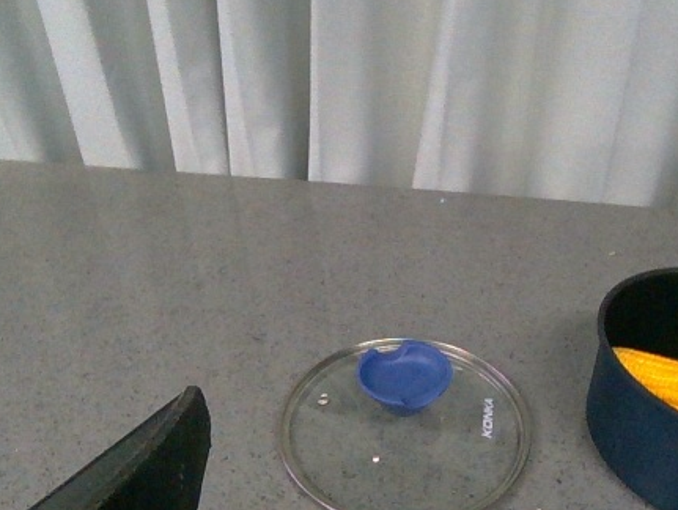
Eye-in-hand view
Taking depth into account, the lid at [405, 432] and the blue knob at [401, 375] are 2 in apart.
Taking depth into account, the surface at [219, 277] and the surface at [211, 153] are 10 in apart.
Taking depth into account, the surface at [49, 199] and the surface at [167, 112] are 7 in apart.
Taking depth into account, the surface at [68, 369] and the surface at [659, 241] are 22 in apart.
